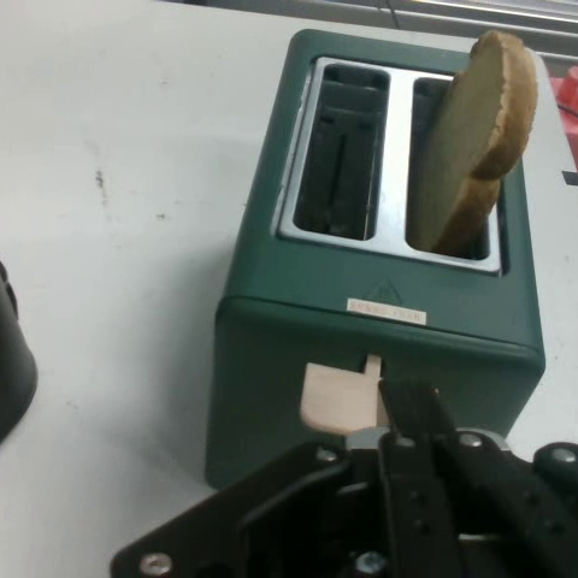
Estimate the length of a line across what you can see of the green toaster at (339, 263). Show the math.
Actual span ≈ 12.2 cm
Endpoints: (234, 256), (533, 277)
Span in the image = sqrt((533 - 234)^2 + (277 - 256)^2) = 300 px
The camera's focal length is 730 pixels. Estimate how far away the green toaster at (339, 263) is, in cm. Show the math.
Distance = focal length * actual span / span in the image = 730 * 12.2 / 300 = 29.7 cm
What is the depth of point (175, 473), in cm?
39.2
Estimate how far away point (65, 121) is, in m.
0.586
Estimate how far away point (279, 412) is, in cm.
31.6
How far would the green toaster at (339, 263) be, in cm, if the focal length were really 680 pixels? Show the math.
Distance = focal length * actual span / span in the image = 680 * 12.2 / 300 = 27.7 cm
